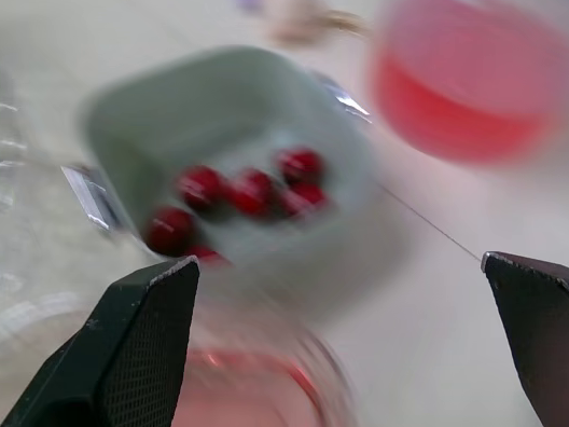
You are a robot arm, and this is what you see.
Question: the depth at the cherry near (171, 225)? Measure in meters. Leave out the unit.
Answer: 0.259

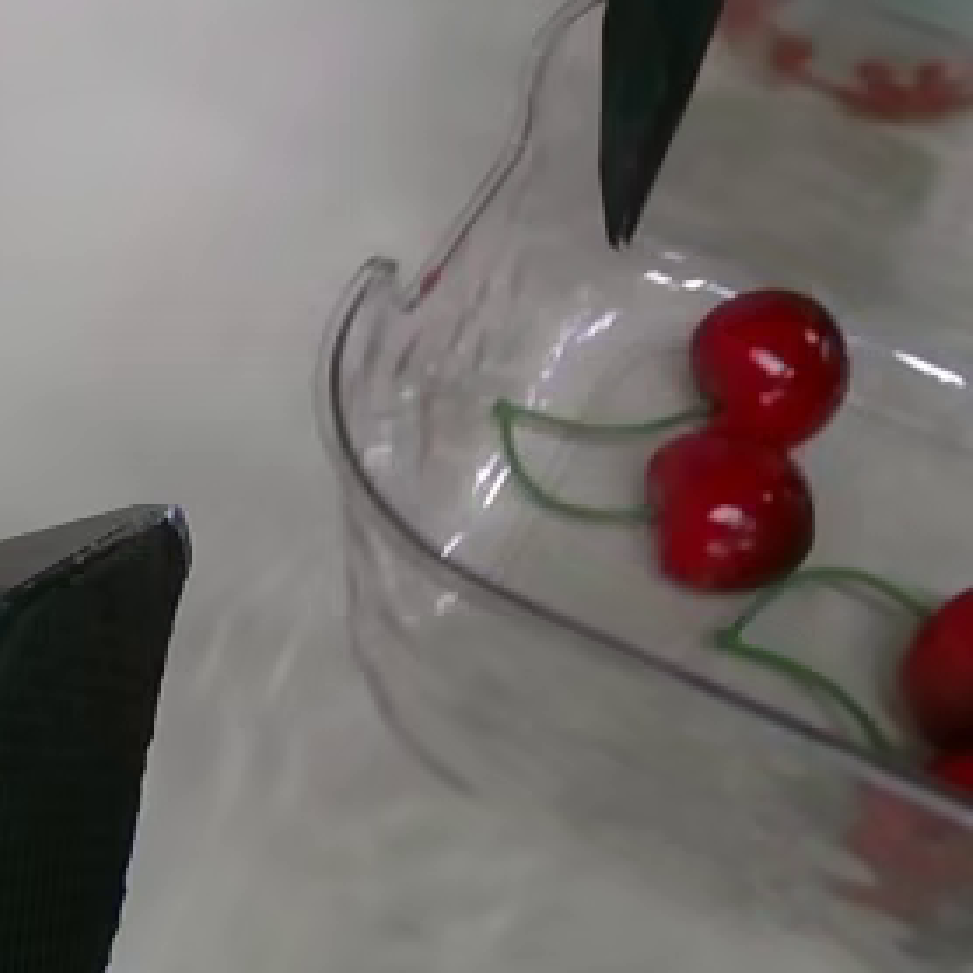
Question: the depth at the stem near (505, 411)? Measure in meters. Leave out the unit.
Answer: 0.276

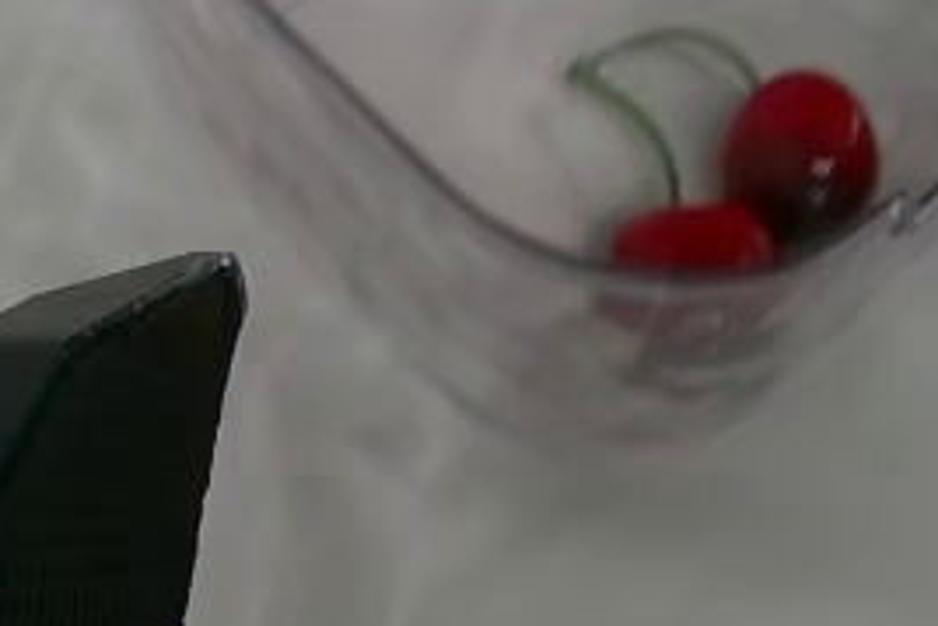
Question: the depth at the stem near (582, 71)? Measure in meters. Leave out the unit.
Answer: 0.271

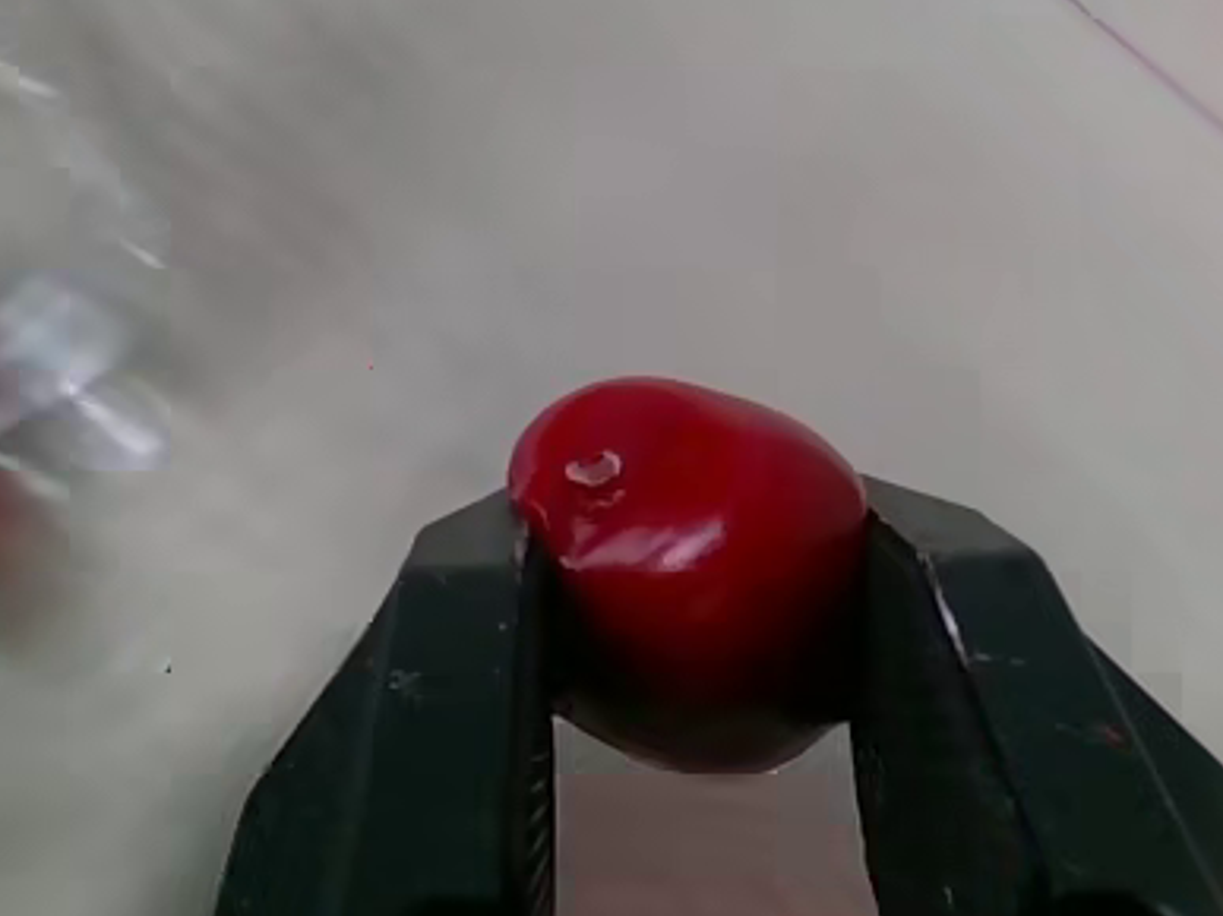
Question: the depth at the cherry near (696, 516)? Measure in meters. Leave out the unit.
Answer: 0.082

